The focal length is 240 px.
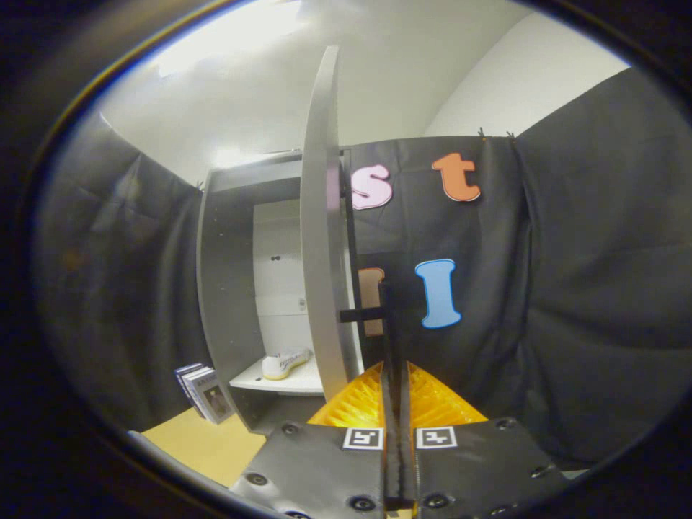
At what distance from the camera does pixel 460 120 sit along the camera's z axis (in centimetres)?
129.9

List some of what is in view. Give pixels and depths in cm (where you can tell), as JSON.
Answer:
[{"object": "bare tan tabletop", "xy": [206, 443]}, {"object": "grey shoe cabinet", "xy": [231, 288], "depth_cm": 60.7}, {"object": "white shoe", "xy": [284, 364], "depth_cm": 52.4}]

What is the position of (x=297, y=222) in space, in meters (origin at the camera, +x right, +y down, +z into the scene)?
(-0.174, -0.148, 0.811)

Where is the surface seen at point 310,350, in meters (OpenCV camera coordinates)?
(-0.130, 0.339, 0.723)

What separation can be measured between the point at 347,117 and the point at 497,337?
244.2 centimetres

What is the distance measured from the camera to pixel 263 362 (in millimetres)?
508

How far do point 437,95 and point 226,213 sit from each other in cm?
207.5

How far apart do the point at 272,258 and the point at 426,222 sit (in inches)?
22.61

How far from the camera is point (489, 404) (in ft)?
2.34

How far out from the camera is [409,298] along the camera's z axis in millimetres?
843

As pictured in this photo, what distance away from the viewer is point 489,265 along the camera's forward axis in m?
0.72

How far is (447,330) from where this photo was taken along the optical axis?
793mm

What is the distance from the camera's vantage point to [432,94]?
1496mm

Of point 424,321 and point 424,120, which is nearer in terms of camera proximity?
point 424,321

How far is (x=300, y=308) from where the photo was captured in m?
0.75

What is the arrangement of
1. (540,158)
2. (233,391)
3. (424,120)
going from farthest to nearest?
(424,120)
(540,158)
(233,391)

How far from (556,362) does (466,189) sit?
0.82 m

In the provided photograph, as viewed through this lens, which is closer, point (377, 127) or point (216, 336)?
point (216, 336)
